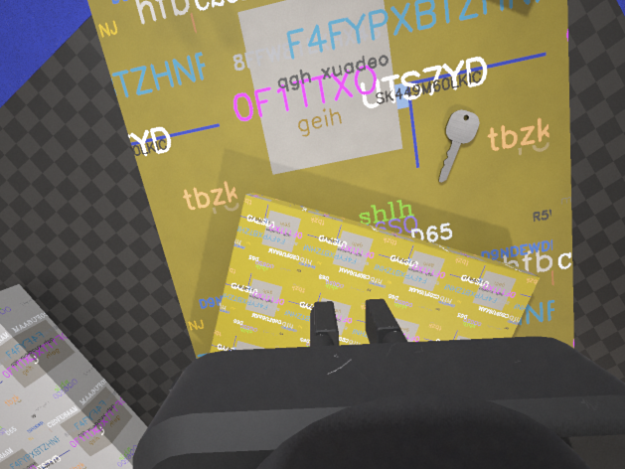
Depth-wise, the spot at pixel 55,256 exceeds the box located at 352,271 by 3 cm.
From the viewpoint of this photo, the spot at pixel 188,94 is 23 cm away.
Of the key located at 457,137 and the spot at pixel 63,309, the one sitting further away is the spot at pixel 63,309.
Of the spot at pixel 60,373 and the spot at pixel 335,79, the shallower in depth is the spot at pixel 335,79.
Straight-line distance, the box located at 352,271 to the key located at 457,137: 13 cm.
